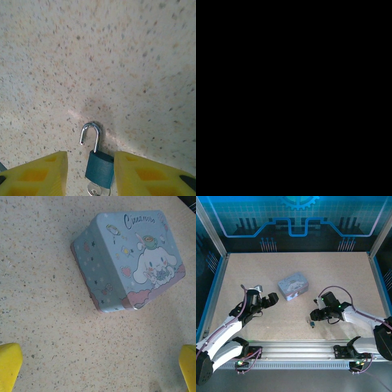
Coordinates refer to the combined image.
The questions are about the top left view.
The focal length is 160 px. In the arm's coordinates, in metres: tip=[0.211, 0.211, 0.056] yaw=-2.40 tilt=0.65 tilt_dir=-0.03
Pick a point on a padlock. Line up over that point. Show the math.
Padlock: at (99, 165)
Where the gripper would land: (117, 139)
Gap right in the picture ~ -0.012 m
Gap up in the picture ~ -0.020 m
Picture right, in the arm's axes = (cos(yaw), sin(yaw)) = (cos(-2.40), sin(-2.40)) = (-0.737, -0.675)
Picture up, in the arm's axes = (-sin(yaw), cos(yaw)) = (0.675, -0.737)
Move = gap right * picture right + gap up * picture up = -0.012 * (-0.737, -0.675) + (-0.020) * (0.675, -0.737) = (-0.005, 0.023) m
New position = tip + move = (0.211, 0.211) + (-0.005, 0.023) = (0.206, 0.234) m
Distance to move = sqrt((-0.005)**2 + 0.023**2) = 0.024 m
Lined up already (within 0.02 m)? 0.024 >= 0.02, so no
